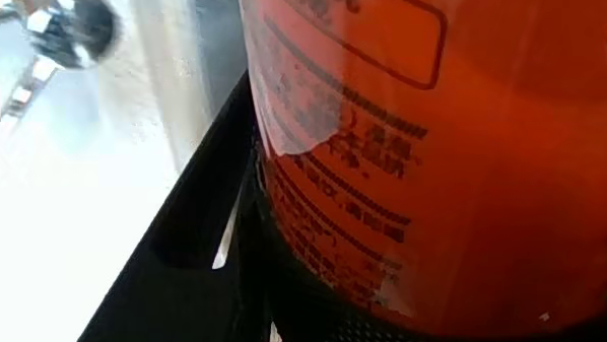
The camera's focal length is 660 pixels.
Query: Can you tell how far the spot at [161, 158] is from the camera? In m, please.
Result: About 0.621 m
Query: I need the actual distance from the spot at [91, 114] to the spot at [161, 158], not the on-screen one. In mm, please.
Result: About 79 mm
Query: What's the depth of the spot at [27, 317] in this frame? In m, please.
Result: About 0.681 m
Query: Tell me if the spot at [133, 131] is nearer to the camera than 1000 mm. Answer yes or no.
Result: Yes
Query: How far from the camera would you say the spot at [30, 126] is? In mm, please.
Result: About 551 mm
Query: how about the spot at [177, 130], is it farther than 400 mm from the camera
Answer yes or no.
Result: Yes
